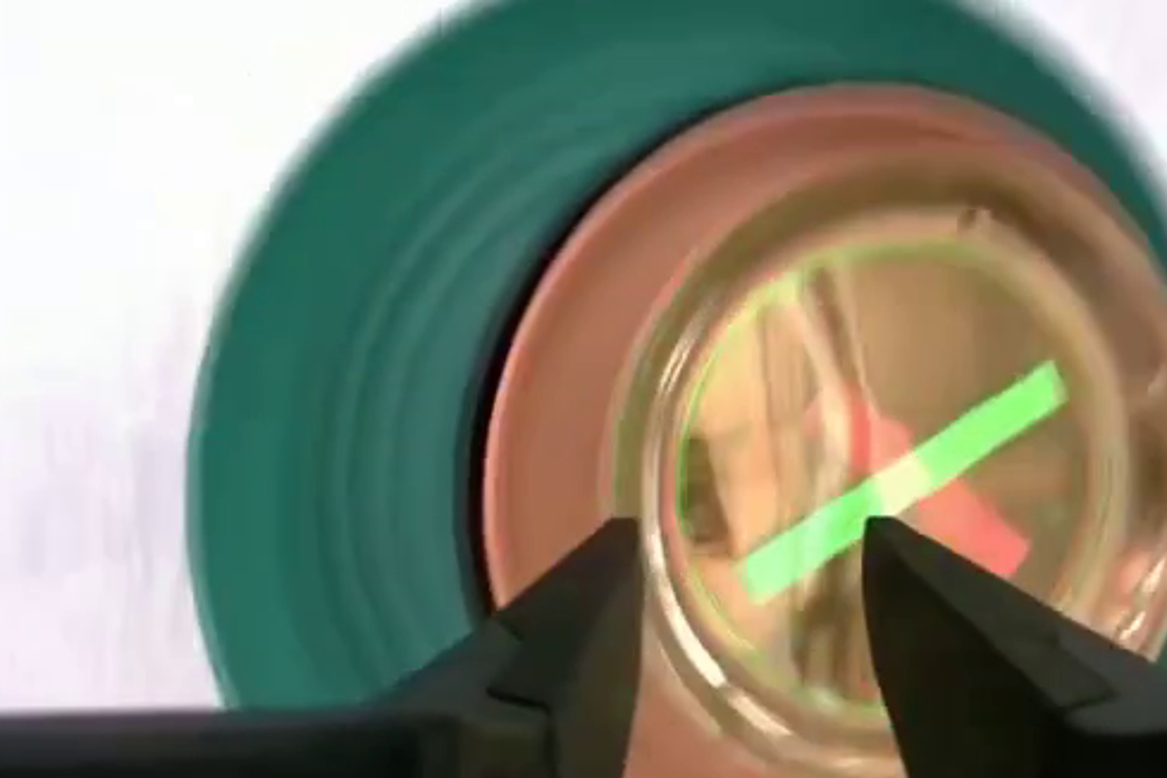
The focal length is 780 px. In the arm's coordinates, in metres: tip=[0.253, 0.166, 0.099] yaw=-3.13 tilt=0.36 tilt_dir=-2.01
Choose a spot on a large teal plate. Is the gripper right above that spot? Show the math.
Large teal plate: at (433, 199)
Where the gripper would land: (680, 496)
Error right in the image ≈ -0.061 m
Error up in the image ≈ 0.074 m
Image right, in the arm's axes = (cos(yaw), sin(yaw)) = (cos(-3.13), sin(-3.13)) = (-1.000, -0.012)
Image up, in the arm's axes = (-sin(yaw), cos(yaw)) = (0.012, -1.000)
Move = error right · image right + error up · image up = -0.061 · (-1.000, -0.012) + 0.074 · (0.012, -1.000) = (0.062, -0.073) m
New position = tip + move = (0.253, 0.166) + (0.062, -0.073) = (0.315, 0.093) m
Distance to move = √(0.062² + (-0.073)²) = 0.096 m
Lined up (within 0.02 m)? 0.096 ≥ 0.02, so no
